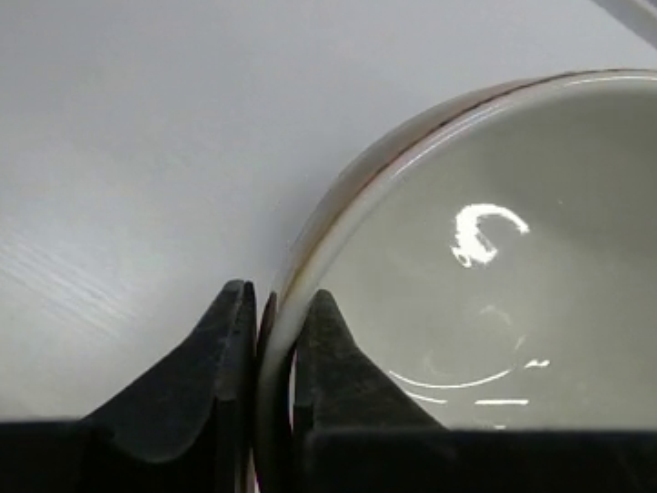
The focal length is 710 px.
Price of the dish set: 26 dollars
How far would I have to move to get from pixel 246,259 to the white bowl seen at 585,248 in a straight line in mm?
296 mm or so.
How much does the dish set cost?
26 dollars
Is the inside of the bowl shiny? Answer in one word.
Yes
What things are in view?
A pale glossy bowl with a brown line near its rim, held between dark gripper jaws over a light grey surface.
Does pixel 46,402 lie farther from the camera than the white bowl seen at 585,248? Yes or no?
yes
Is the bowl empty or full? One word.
Empty
